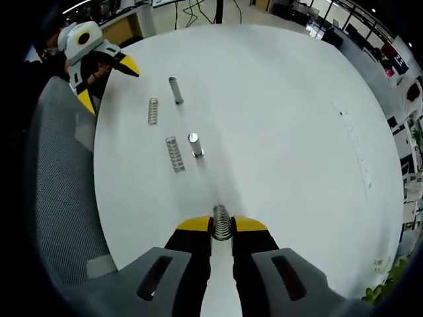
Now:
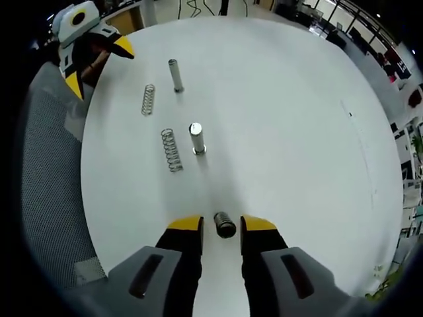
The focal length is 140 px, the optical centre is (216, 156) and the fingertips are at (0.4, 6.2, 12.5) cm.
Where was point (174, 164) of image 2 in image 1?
[177, 166]
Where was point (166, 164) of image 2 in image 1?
[171, 165]
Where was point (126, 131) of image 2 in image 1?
[135, 139]
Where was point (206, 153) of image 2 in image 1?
[204, 156]
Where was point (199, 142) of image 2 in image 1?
[197, 147]
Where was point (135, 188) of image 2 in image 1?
[145, 188]
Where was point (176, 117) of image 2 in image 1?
[179, 126]
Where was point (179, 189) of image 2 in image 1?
[183, 187]
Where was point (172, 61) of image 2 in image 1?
[172, 78]
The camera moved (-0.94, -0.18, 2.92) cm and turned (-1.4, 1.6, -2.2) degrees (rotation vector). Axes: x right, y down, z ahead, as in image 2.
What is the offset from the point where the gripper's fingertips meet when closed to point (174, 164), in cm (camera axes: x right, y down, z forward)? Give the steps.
Match in image 1: (177, 166)
Lens distortion: small
Without the rotation = (177, 166) rotated by (1.4, -1.6, 2.2) degrees = (173, 161)
Disparity in y = 161 - 164 = -3 px, too small to triangulate
Estimated depth ≈ 16.6 cm
Right of the camera ≈ -5.2 cm
Down from the camera ≈ 1.0 cm
From the fingertips = (right, down, depth) - fingertips = (-5.2, 1.0, 16.6) - (0.4, 6.2, 12.5) = (-5.6, -5.2, 4.1) cm
Between the fingers? no
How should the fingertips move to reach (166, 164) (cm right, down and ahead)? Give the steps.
Match in image 1: (171, 165)
Lens distortion: small
Without the rotation = (171, 165) rotated by (1.4, -1.6, 2.2) degrees = (166, 160)
Disparity in y = 160 - 164 = -4 px, too small to triangulate
Estimated depth ≈ 16.6 cm
Right of the camera ≈ -6.3 cm
Down from the camera ≈ 0.9 cm
From the fingertips = (right, down, depth) - fingertips = (-6.3, 0.9, 16.6) - (0.4, 6.2, 12.5) = (-6.7, -5.3, 4.1) cm
Between the fingers? no
